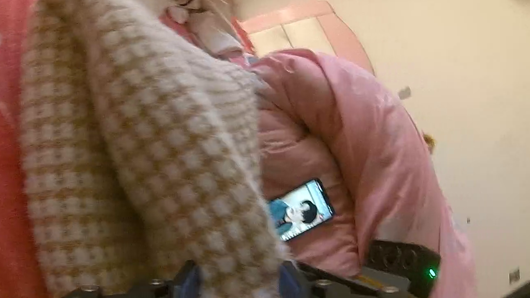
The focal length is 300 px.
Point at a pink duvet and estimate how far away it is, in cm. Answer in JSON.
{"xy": [373, 147], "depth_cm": 43.7}
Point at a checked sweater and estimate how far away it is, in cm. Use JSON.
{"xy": [139, 147], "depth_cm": 13.3}
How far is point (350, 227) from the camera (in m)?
0.49
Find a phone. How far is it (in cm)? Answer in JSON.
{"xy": [301, 214], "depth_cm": 48.4}
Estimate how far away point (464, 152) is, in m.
1.20
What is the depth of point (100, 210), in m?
0.14
